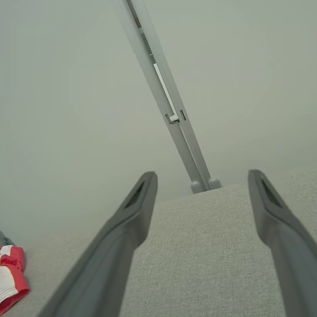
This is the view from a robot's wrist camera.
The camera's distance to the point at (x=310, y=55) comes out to 55.7 cm.
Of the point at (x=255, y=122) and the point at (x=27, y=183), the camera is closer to the point at (x=255, y=122).
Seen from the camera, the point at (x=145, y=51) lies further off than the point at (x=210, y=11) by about 10.0 cm.
